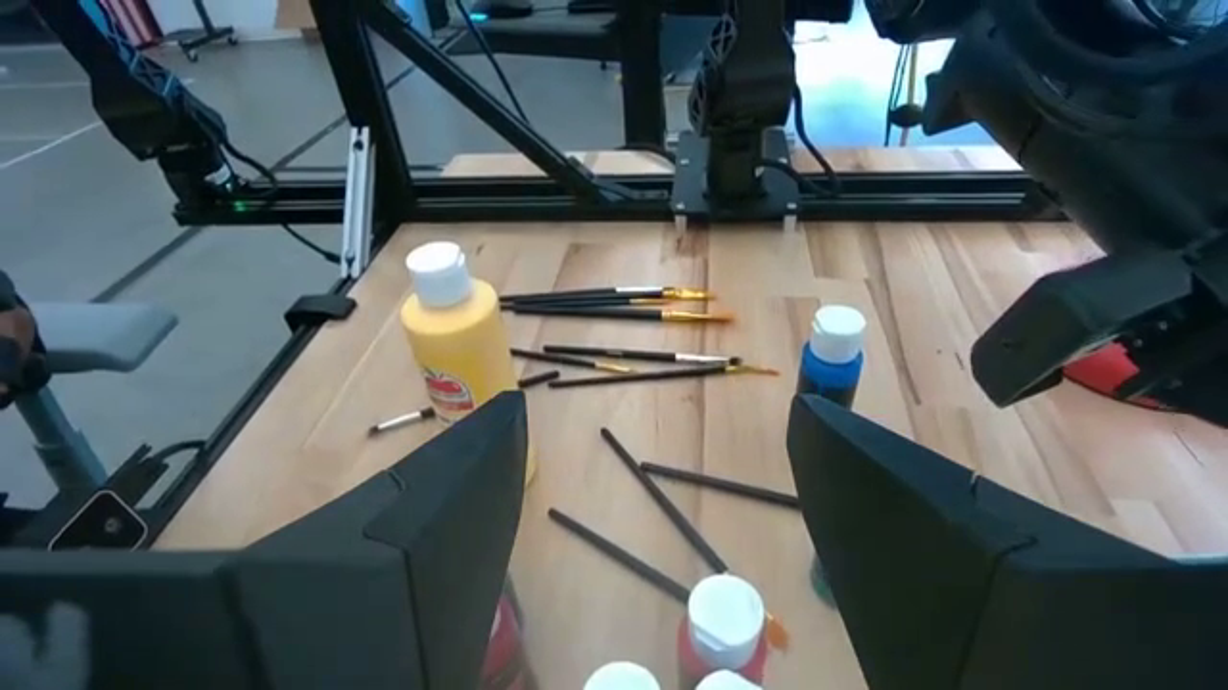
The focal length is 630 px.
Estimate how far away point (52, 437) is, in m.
0.762
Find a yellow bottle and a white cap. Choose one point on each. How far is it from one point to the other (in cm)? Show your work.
Yellow bottle: at (449, 309), depth ~ 30.5 cm
White cap: at (436, 267), depth ~ 29.3 cm
Gap across the image ~ 2.0 cm
Depth gap = 30.5 - 29.3 = 1.2 cm
Total distance = sqrt(gap across the image**2 + depth gap**2) = sqrt(2.0**2 + 1.2**2) = 2.3 cm
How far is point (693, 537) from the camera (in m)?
0.351
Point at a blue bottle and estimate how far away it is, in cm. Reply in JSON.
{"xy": [833, 357], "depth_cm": 34.3}
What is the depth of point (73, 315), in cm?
70.1
